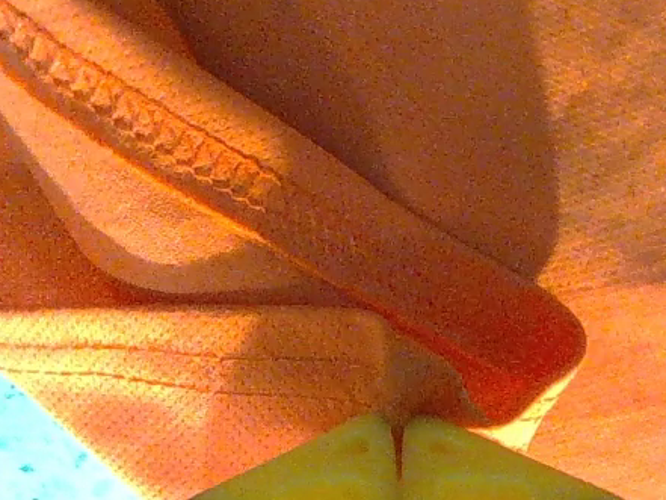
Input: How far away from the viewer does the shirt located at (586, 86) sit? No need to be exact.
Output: 0.10 m
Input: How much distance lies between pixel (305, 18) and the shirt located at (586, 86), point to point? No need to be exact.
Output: 0.05 m
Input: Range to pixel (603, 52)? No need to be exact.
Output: 0.10 m
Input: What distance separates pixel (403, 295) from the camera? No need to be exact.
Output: 0.10 m
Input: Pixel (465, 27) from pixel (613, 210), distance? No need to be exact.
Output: 0.04 m
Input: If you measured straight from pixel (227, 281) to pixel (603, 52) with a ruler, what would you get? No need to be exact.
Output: 0.08 m
